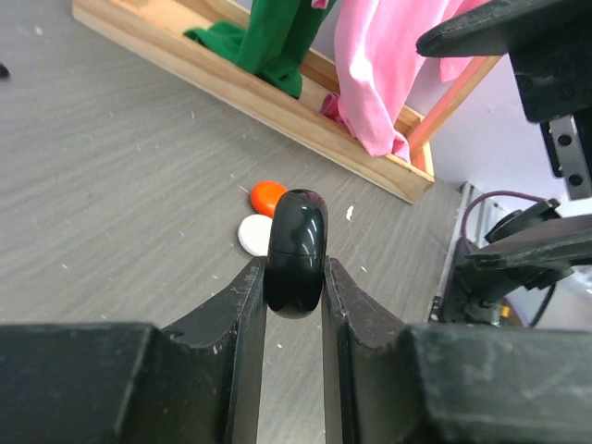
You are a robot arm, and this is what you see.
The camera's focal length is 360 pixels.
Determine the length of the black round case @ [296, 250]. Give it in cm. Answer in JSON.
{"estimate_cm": 4.5}

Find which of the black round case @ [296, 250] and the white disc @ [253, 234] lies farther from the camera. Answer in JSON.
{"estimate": "white disc"}

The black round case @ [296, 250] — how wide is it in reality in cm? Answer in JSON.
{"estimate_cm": 2.0}

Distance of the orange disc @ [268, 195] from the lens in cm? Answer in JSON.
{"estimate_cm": 41.3}

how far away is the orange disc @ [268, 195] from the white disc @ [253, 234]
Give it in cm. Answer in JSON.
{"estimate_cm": 6.1}

